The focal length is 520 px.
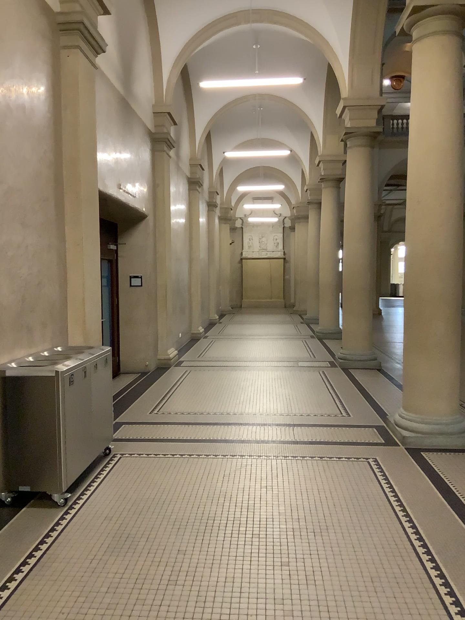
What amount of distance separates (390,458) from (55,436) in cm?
283

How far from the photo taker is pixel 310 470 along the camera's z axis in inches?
169

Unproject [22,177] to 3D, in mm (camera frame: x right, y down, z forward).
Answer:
(-1709, -1030, 4199)

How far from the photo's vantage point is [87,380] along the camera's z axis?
13.5 feet

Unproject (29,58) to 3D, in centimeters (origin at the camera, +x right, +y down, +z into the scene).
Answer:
(-166, -201, 422)

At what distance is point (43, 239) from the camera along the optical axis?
15.2ft

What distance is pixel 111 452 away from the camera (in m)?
4.70

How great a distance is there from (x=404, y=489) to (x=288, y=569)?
143cm

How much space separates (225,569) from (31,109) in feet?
12.3

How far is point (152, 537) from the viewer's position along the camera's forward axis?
323 cm

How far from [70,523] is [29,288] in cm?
196

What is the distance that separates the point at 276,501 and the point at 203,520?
0.58 meters

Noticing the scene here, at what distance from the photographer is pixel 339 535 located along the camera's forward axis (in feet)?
10.6

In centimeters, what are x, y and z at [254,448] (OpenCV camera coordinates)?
(21, 136, 483)

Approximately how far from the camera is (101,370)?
4.32 meters

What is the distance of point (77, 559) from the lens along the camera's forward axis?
299cm

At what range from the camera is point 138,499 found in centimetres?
378
